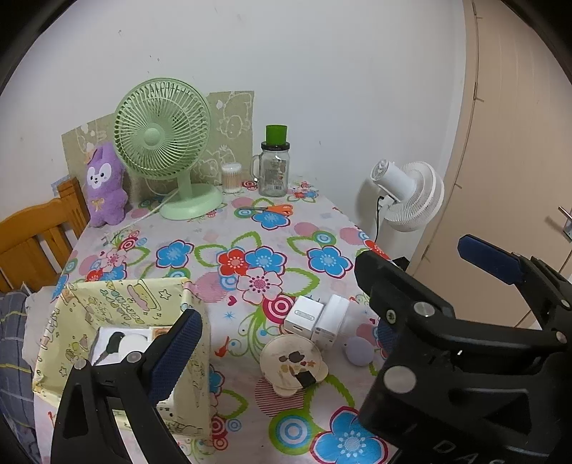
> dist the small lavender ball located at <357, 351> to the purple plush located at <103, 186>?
63.8 centimeters
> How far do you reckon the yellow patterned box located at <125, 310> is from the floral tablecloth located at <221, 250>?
21.3 centimeters
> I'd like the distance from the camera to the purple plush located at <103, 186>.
39.0 centimeters
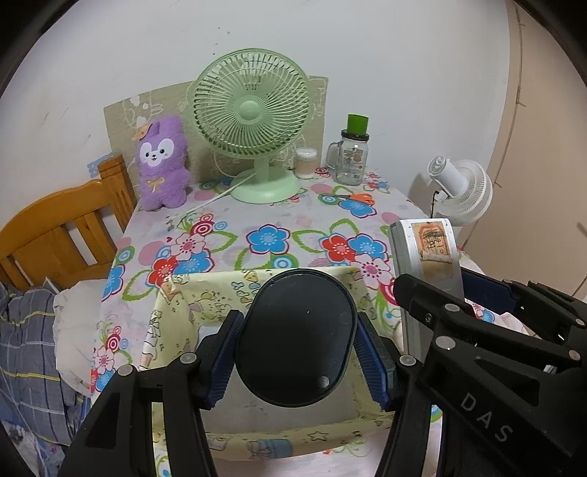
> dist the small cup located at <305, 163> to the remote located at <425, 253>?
50.5 centimeters
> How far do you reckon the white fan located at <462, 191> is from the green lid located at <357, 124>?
51.3 centimeters
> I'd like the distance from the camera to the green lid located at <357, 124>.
46.1 centimeters
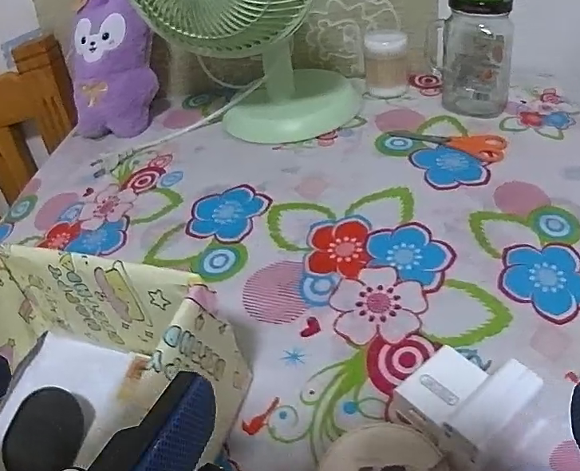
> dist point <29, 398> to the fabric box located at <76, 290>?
8.5 centimeters
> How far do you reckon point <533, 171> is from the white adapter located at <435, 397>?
28.5 centimeters
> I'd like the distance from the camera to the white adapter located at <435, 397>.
25.6 centimeters
